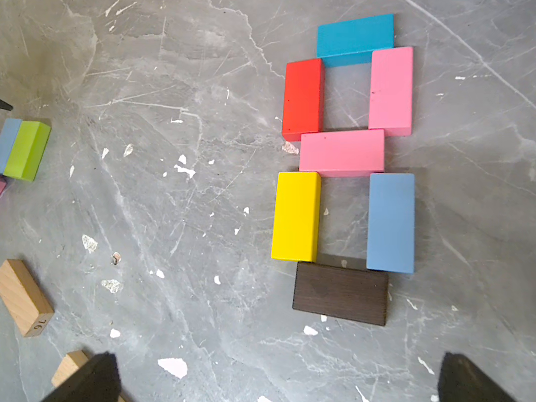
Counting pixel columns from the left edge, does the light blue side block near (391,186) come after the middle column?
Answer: Yes
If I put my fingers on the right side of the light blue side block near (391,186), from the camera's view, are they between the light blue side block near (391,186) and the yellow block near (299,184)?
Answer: No
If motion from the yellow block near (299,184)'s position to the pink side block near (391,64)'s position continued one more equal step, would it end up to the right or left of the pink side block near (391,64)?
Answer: Right
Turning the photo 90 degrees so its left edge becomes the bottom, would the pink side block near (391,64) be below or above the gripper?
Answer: Above
